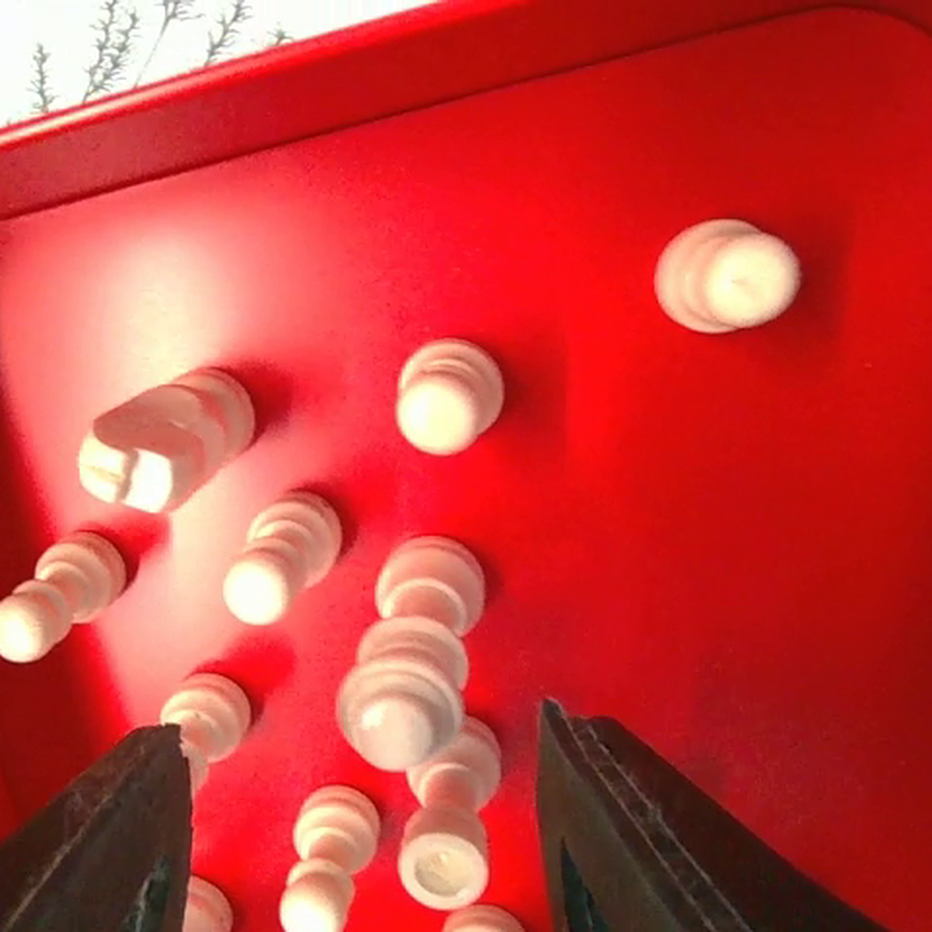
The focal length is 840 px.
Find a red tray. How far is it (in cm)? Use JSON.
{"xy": [820, 523], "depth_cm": 12.5}
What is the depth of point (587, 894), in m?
0.086
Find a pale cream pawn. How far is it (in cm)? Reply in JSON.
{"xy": [76, 583], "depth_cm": 14.1}
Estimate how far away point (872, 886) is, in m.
0.141
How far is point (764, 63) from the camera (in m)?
0.111
